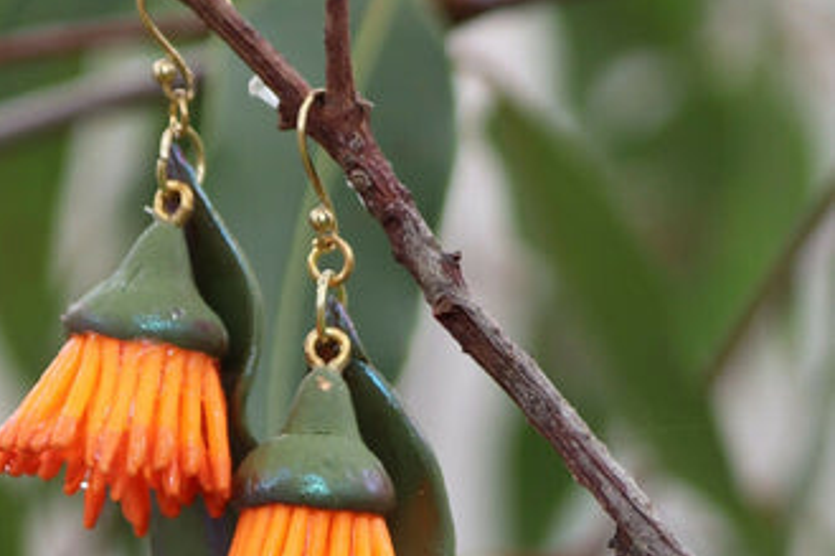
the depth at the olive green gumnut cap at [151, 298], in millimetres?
170
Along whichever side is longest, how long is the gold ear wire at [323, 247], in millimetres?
19
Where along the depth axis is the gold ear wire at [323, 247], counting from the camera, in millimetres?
182
